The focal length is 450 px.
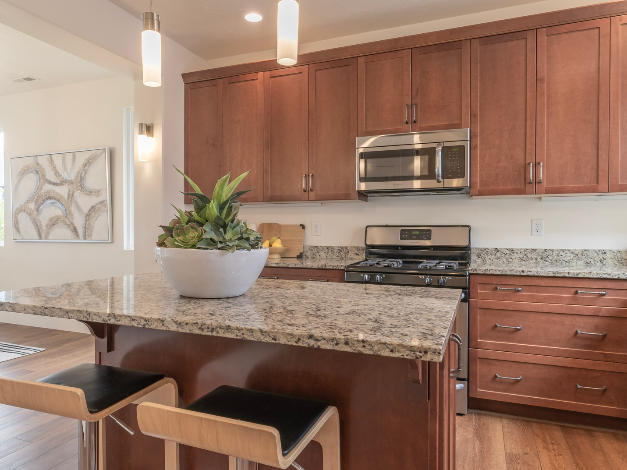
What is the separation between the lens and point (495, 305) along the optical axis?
2.70 meters

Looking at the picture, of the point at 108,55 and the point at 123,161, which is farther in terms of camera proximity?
the point at 123,161

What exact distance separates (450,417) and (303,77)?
2.64 m

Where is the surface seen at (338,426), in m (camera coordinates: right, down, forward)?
(0.06, 0.49, 1.14)

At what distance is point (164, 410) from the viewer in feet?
3.05

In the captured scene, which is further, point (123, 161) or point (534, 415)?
point (123, 161)

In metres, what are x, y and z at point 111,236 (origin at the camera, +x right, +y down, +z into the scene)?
(-2.08, 0.02, 4.46)

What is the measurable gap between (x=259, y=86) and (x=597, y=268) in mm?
2637

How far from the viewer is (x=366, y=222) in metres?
3.57

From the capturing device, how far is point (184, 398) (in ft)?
4.53

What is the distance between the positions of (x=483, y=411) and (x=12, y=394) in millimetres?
2590

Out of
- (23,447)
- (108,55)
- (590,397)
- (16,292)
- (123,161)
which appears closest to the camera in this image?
(16,292)

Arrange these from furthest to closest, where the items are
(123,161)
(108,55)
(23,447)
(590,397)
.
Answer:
1. (123,161)
2. (108,55)
3. (590,397)
4. (23,447)

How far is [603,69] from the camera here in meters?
2.76

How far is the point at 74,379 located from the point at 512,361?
236cm

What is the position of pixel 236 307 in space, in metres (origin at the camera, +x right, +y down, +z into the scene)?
(-0.21, 0.20, 1.20)

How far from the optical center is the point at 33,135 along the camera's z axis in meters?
4.85

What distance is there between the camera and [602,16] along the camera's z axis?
9.07ft

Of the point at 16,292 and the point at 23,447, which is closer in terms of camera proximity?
the point at 16,292

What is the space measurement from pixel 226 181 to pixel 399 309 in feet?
1.99

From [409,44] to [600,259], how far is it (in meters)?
1.89

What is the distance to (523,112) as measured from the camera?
2.90 metres

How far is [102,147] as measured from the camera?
14.8ft
